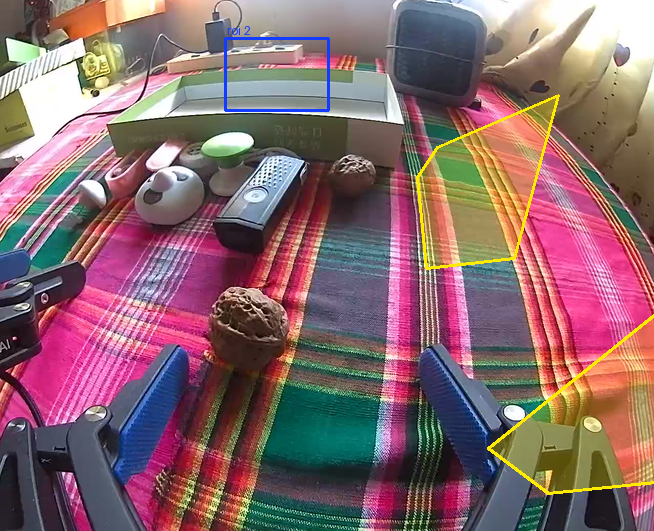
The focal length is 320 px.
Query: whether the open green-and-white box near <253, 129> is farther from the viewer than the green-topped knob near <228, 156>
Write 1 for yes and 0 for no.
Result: 1
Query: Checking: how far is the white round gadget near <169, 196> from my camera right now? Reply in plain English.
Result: 162mm from the camera.
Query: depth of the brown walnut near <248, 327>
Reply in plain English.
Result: Somewhere near 102mm.
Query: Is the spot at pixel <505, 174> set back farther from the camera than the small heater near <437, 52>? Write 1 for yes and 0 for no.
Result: 0
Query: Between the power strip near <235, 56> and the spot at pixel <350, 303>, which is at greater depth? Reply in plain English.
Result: I'd go with the power strip near <235, 56>.
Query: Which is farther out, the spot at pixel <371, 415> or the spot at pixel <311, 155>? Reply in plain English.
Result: The spot at pixel <311, 155> is more distant.
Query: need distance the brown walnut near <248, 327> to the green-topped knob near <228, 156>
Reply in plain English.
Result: Around 110mm.
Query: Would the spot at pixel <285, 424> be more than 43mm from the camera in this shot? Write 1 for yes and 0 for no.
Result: 1
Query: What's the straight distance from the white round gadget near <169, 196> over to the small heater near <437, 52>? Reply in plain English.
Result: Roughly 321mm.
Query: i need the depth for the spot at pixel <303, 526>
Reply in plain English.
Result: It's about 76mm away.
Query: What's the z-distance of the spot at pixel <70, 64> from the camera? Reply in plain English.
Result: It's about 343mm away.
